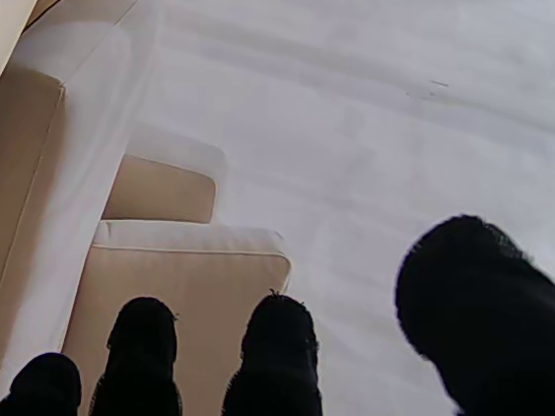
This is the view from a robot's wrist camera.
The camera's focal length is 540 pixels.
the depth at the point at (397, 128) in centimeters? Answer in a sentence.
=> Along the camera's viewing axis, the point at (397, 128) is 79.1cm out.
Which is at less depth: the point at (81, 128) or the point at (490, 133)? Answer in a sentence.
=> Comparing the point at (81, 128) and the point at (490, 133), the smaller distance from the camera belongs to the point at (81, 128).
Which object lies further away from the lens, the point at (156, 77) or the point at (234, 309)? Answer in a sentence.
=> Checking the point at (156, 77) against the point at (234, 309), the farther from the camera turns out to be the point at (156, 77).
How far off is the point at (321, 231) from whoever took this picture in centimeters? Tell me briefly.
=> The point at (321, 231) is at a depth of 67.9cm.
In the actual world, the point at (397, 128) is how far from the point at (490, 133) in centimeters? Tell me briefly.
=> Straight-line distance, the point at (397, 128) to the point at (490, 133): 13.0cm.
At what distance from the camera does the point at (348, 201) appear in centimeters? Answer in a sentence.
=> The estimated depth of the point at (348, 201) from the camera is 71.0cm.
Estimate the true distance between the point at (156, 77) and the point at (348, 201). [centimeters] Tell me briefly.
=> The point at (156, 77) and the point at (348, 201) are 29.3cm apart.
